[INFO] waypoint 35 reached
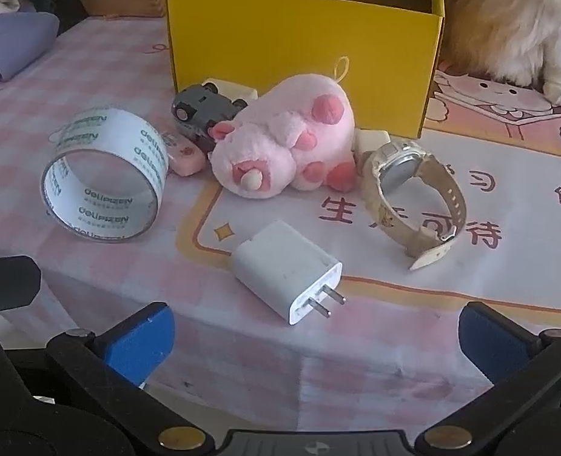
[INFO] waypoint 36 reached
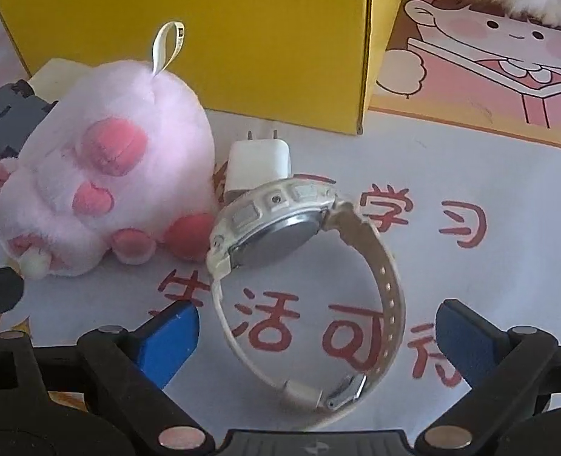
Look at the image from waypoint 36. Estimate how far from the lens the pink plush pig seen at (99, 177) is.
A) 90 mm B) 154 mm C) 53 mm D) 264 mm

B

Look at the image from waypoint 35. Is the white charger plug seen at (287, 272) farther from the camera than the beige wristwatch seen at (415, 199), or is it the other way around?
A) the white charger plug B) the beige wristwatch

B

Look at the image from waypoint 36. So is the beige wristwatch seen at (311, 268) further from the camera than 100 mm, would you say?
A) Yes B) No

A

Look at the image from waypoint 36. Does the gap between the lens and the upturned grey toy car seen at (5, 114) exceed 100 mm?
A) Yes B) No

A

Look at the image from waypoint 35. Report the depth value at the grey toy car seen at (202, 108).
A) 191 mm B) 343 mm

B

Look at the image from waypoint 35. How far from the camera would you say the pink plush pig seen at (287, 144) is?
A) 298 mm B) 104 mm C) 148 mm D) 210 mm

A

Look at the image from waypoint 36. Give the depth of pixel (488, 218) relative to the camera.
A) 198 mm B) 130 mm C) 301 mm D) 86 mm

A

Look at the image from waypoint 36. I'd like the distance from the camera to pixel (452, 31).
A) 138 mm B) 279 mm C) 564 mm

B

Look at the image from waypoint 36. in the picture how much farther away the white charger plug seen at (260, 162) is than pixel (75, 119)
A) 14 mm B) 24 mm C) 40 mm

C

